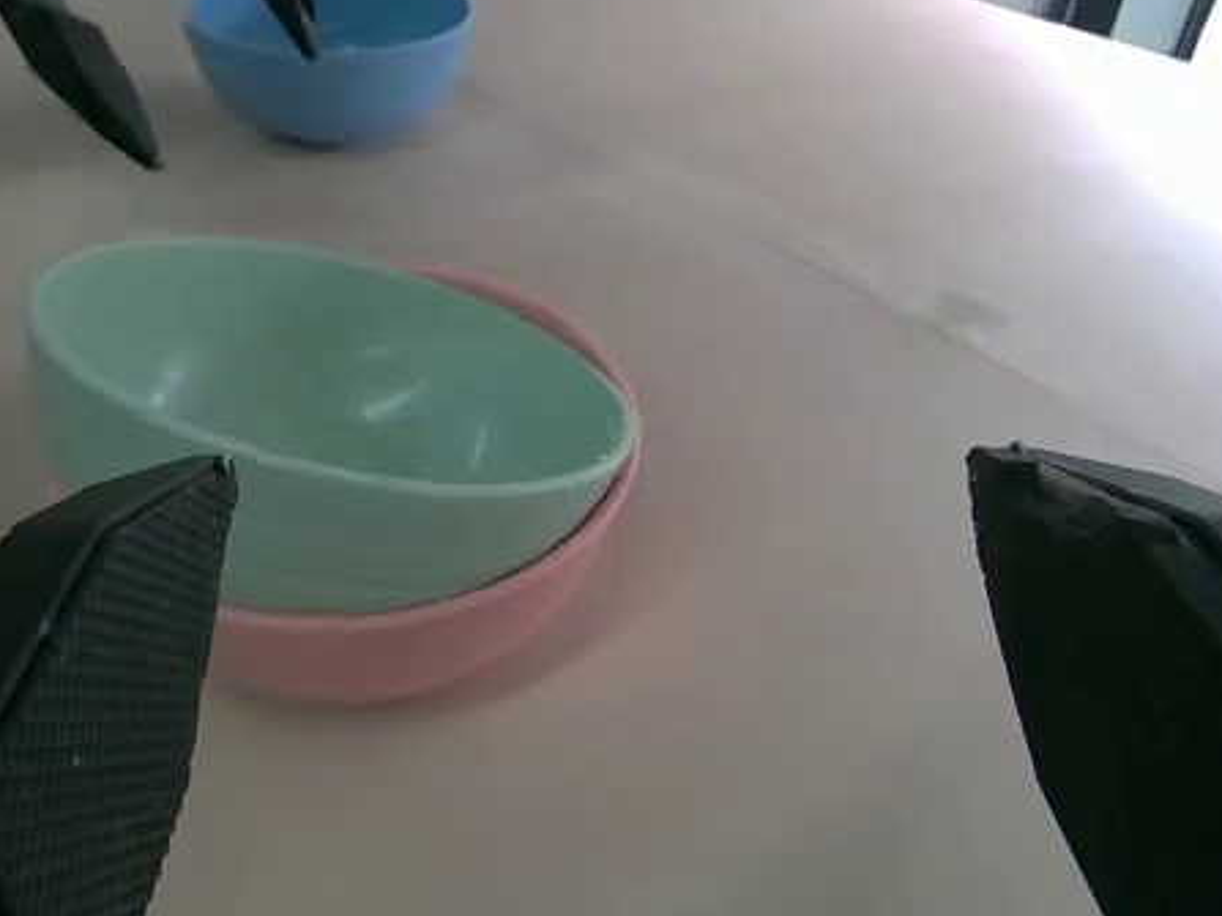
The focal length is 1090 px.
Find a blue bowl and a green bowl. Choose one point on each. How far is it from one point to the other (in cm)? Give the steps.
Blue bowl: at (329, 105), depth ≈ 45.1 cm
Green bowl: at (419, 441), depth ≈ 29.3 cm
Offset in the image plane ≈ 13.9 cm
Depth offset = 45.1 - 29.3 = 15.8 cm
Distance = sqrt(offset in the image plane^2 + depth offset^2) = sqrt(13.9^2 + 15.8^2) = 21.0 cm
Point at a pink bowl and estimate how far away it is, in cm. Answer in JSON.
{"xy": [364, 646], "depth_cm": 21.6}
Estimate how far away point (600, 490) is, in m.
0.230
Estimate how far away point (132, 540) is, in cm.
7.8
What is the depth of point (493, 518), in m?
0.211
